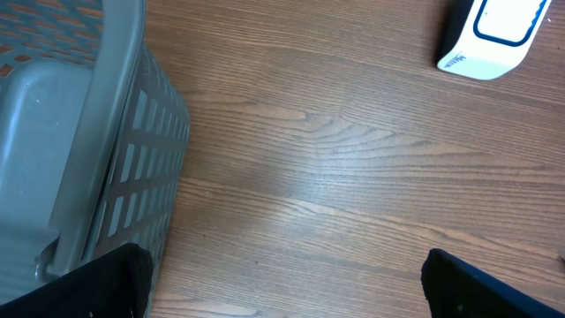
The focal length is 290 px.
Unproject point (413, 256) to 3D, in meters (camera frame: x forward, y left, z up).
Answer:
(0.411, -0.187, -0.139)

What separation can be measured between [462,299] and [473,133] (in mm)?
419

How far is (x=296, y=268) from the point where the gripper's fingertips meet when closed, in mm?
331

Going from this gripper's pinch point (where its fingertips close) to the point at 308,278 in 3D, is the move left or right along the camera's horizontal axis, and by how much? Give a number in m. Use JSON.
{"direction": "right", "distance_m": 0.036}

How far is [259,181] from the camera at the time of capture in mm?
404

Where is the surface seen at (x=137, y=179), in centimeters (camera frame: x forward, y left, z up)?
(21.1, 10.8, -1.5)

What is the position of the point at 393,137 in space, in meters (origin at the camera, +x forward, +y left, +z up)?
(0.413, -0.158, 0.033)

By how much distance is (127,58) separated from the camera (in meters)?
0.117

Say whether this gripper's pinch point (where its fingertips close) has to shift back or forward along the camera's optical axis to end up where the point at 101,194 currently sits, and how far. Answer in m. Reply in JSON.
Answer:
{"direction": "forward", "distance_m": 0.030}

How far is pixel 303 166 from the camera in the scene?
406 mm

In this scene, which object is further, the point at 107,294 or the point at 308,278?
the point at 308,278

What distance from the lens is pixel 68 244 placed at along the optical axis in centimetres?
11.5

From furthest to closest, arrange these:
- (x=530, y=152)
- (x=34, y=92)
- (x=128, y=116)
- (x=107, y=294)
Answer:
(x=530, y=152), (x=34, y=92), (x=128, y=116), (x=107, y=294)

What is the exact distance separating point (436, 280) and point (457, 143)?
0.393 meters

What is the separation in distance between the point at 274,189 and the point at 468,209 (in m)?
0.285

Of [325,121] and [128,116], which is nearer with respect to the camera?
[128,116]

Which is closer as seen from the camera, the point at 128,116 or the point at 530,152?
the point at 128,116

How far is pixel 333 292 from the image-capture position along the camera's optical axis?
15.94 inches

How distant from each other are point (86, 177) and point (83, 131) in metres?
0.019

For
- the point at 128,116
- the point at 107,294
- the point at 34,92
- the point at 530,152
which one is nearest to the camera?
the point at 107,294

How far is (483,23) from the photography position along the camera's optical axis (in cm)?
35.0

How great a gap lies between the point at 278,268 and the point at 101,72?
0.349 meters

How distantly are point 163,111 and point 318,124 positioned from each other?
225 mm

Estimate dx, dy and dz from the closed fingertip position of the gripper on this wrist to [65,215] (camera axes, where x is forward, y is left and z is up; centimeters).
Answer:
(1.9, 8.7, 1.2)

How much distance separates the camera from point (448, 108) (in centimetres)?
41.7

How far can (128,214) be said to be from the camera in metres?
0.206

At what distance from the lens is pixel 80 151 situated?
0.377ft
